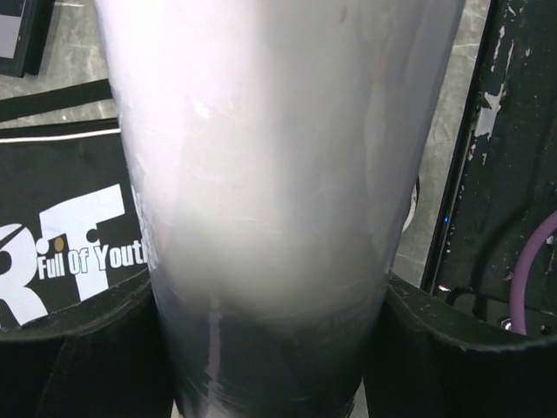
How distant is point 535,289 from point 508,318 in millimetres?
25

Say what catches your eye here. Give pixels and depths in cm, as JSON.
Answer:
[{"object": "tube", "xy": [270, 157], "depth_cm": 5.7}]

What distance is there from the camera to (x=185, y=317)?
3.11 inches

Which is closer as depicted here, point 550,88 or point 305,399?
point 305,399

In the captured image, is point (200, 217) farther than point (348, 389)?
No

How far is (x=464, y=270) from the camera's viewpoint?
24.5 centimetres

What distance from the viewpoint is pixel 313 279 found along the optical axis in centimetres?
6.9

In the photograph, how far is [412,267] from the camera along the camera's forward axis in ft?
0.837

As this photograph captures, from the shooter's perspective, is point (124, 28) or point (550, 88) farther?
point (550, 88)

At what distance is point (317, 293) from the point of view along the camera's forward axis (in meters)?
0.071

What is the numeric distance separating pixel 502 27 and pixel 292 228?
0.881 feet

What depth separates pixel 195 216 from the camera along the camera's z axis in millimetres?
65

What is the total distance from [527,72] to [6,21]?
419 mm

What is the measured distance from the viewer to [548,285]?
0.227m

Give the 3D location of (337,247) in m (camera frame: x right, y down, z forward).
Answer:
(0.011, 0.007, 0.067)

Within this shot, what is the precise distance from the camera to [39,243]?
1.050 ft

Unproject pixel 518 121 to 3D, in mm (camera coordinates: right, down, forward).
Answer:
(158, -58, 241)

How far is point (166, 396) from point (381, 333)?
0.066 m
